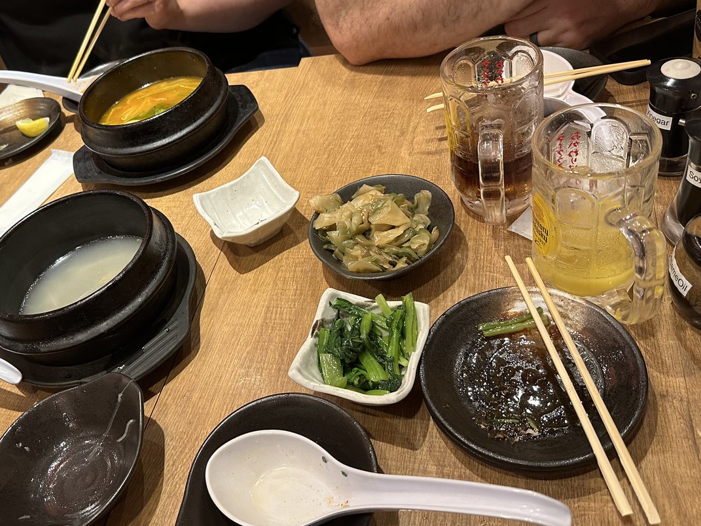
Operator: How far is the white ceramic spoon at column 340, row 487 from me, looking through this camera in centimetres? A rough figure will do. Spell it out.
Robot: forty-five centimetres
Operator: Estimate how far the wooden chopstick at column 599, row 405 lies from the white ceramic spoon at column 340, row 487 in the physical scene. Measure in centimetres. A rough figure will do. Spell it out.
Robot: sixteen centimetres
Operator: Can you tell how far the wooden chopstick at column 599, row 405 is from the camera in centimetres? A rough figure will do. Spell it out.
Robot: forty-five centimetres
